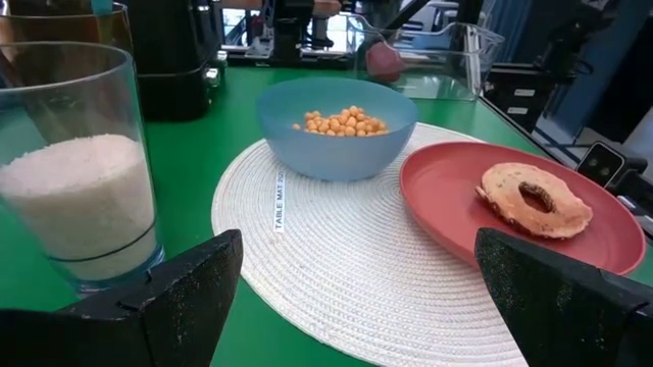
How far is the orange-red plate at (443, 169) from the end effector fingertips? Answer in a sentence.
From the end effector fingertips to the orange-red plate it is 280 mm.
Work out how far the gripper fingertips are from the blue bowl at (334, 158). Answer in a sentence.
The separation between the fingertips and the blue bowl measures 203 mm.
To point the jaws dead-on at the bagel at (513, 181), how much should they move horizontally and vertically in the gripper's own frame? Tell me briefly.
Shift 170 mm right and 50 mm down.
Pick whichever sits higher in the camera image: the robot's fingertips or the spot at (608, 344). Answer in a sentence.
In the camera image, the robot's fingertips appear higher than the spot at (608, 344).
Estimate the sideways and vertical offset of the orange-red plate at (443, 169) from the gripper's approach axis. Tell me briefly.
Move 114 mm right and 51 mm down.
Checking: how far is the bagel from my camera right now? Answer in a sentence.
From the viewpoint of this photo, the bagel is 323 mm away.
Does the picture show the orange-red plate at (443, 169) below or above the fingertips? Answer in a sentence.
The orange-red plate at (443, 169) appears above the fingertips in the picture.
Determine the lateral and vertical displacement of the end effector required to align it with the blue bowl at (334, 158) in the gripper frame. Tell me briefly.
Go 7 mm left and 25 mm down.
